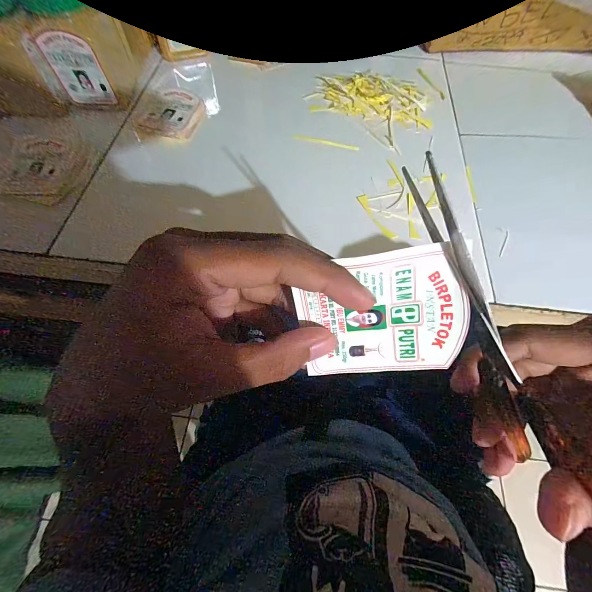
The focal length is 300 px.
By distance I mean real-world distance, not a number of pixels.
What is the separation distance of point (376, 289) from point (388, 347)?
0.031m

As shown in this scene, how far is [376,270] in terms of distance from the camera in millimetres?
128

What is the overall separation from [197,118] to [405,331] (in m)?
0.346

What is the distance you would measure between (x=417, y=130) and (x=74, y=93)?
0.393 m

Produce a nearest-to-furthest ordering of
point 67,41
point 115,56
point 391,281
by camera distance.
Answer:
point 391,281 → point 67,41 → point 115,56

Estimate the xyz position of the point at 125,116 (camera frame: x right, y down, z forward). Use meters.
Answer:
(-0.201, -0.213, 0.363)

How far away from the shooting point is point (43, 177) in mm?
291

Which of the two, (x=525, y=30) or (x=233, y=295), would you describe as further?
(x=525, y=30)

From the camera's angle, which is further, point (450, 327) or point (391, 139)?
point (391, 139)

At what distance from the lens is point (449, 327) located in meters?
0.133

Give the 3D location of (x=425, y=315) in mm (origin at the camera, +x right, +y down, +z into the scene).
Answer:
(59, 9, 134)

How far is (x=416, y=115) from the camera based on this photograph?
1.212 ft

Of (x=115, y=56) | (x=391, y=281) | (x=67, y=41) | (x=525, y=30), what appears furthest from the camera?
(x=525, y=30)

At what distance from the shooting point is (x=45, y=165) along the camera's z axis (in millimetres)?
302

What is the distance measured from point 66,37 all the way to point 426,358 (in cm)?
42.4

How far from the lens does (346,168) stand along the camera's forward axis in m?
0.330

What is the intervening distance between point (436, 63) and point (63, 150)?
48.9cm

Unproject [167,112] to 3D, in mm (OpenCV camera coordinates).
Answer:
(-144, -208, 343)

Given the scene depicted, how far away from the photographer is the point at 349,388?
0.340 meters

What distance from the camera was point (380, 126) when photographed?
0.362 meters

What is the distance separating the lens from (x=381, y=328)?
0.460 ft

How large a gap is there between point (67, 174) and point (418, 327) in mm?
361
